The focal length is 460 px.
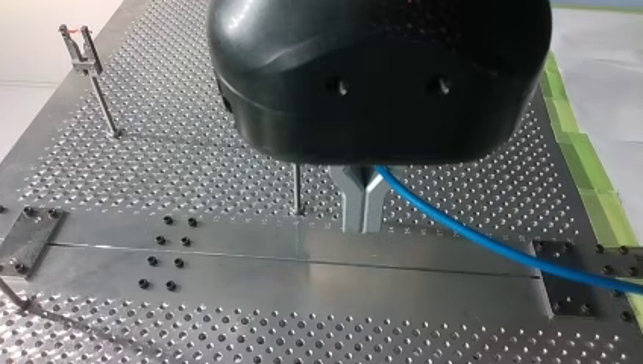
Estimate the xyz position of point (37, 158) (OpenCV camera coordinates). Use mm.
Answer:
(-401, -52, 640)

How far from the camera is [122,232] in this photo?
56.1 cm

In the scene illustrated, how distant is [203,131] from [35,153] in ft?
0.757

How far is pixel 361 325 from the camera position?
491 millimetres

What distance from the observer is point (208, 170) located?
637mm

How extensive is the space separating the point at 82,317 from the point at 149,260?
0.089 meters

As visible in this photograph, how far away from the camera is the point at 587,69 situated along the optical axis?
840 mm

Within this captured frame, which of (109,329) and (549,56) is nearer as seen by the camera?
(109,329)

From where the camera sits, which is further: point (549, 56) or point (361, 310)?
point (549, 56)

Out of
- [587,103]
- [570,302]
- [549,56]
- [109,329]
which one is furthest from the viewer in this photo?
[549,56]

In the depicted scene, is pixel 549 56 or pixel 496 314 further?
pixel 549 56

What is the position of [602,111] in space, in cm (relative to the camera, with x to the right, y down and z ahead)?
(45.3, -13.9, 75.9)

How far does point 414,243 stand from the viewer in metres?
0.563

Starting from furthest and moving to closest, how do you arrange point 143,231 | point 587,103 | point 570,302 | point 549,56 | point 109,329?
point 549,56 > point 587,103 > point 143,231 > point 570,302 > point 109,329

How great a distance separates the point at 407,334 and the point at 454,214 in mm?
183

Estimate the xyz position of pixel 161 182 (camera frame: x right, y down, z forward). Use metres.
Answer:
(-0.221, -0.018, 0.618)

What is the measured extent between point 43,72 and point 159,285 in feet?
5.510

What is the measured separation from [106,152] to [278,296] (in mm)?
341

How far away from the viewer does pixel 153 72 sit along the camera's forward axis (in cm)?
78.7

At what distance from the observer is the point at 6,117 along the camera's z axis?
1.731 m

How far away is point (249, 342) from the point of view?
474 millimetres

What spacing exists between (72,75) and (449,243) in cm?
66.6

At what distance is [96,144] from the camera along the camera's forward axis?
66.3cm
